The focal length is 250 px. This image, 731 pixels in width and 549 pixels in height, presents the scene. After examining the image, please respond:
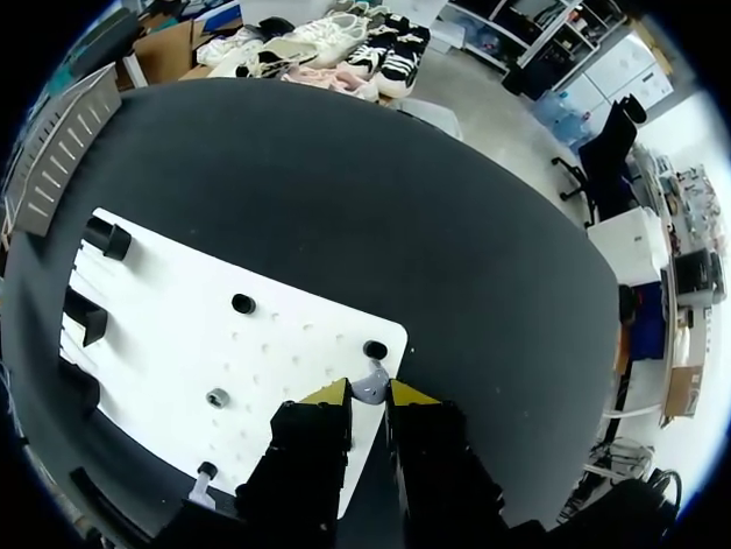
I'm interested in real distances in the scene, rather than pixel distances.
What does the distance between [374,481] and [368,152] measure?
0.25m

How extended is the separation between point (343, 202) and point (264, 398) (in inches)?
5.42

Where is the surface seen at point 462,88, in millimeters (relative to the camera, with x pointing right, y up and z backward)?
(769, 1524, -1449)

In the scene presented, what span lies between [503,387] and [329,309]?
6.05 inches

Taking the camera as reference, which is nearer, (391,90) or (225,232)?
(225,232)

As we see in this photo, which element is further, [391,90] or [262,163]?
[391,90]

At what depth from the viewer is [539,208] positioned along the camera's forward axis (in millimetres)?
216

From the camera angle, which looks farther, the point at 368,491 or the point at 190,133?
the point at 190,133

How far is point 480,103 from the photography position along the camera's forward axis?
1445mm

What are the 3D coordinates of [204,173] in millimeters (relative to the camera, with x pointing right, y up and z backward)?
(-126, 81, -150)

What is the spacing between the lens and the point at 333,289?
0.503ft

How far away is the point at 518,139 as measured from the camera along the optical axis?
144.5 centimetres

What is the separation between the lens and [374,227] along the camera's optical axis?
6.57 inches

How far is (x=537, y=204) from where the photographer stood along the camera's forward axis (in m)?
0.22

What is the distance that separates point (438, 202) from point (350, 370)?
14.0 cm

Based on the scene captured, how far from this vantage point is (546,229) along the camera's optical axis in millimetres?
211

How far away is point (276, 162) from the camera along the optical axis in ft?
0.54
